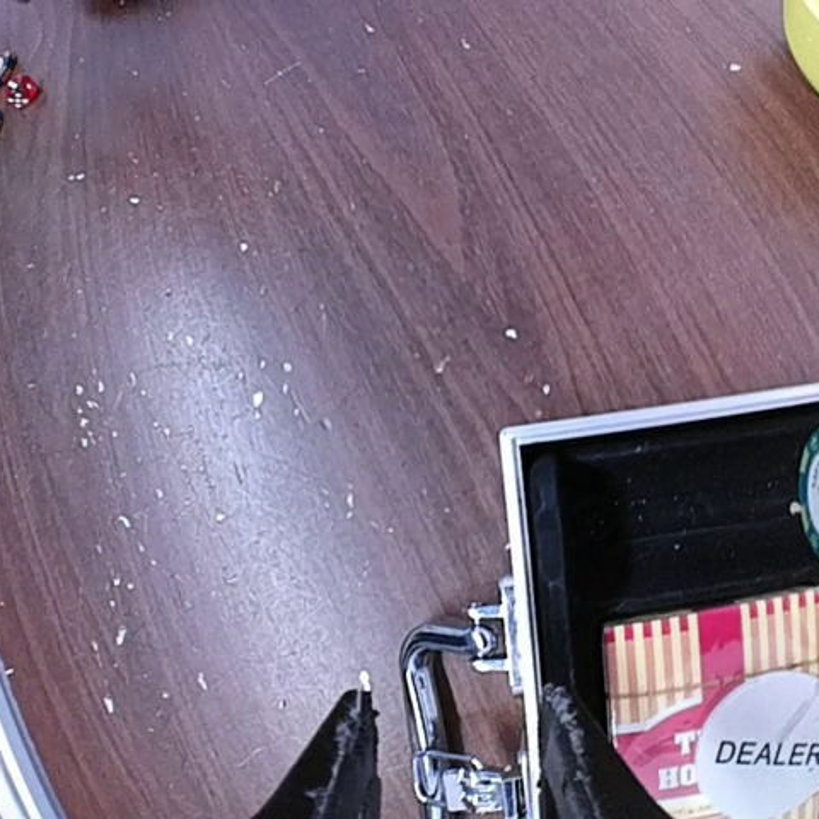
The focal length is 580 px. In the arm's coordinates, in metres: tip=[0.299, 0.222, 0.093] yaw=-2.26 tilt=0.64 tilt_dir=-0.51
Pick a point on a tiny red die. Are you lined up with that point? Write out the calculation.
Tiny red die: pixel (24, 89)
Where the gripper would land if it went straight down: (484, 654)
Gap right in the picture ≈ -0.271 m
Gap up in the picture ≈ 0.282 m
Picture right, in the arm's axes = (cos(yaw), sin(yaw)) = (cos(-2.26), sin(-2.26)) = (-0.636, -0.772)
Picture up, in the arm's axes = (-sin(yaw), cos(yaw)) = (0.772, -0.636)
Move = gap right * picture right + gap up * picture up = -0.271 * (-0.636, -0.772) + 0.282 * (0.772, -0.636) = (0.390, 0.030) m
Target = tip + move = (0.299, 0.222) + (0.390, 0.030) = (0.689, 0.252) m
Length of the move = sqrt(0.390^2 + 0.030^2) = 0.391 m
Lined up (within 0.02 m)? 0.391 >= 0.02, so no
